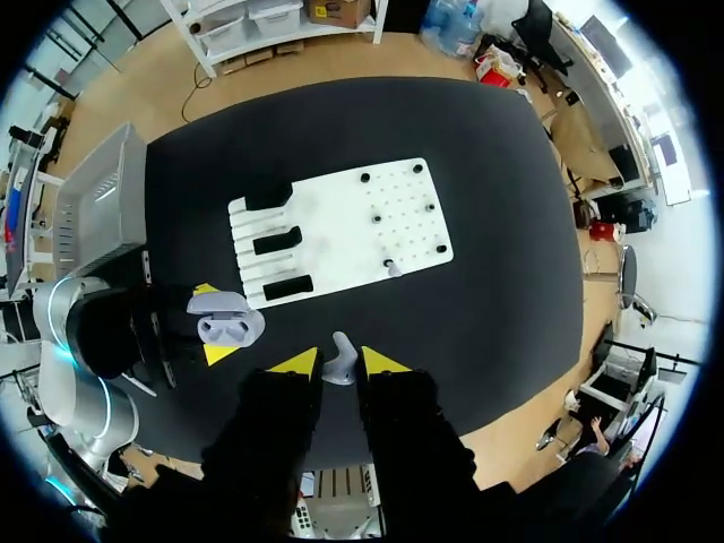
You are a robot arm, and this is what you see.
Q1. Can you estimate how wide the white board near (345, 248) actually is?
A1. I'd estimate 158 millimetres.

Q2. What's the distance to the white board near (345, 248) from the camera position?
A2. Approximately 315 millimetres.

